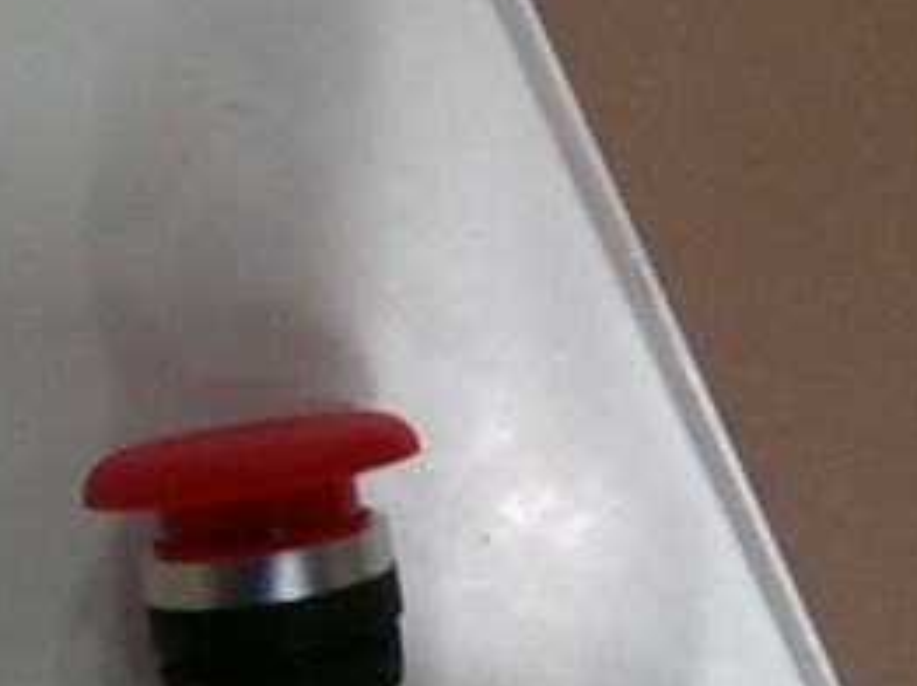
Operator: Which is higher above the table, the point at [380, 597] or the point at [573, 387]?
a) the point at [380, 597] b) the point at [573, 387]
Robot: a) the point at [380, 597]
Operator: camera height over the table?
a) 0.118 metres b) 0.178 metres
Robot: b) 0.178 metres
